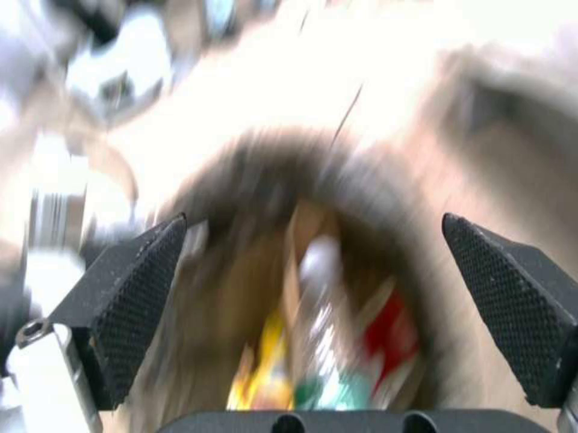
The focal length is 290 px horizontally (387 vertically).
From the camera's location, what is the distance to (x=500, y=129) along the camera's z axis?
2.583 ft
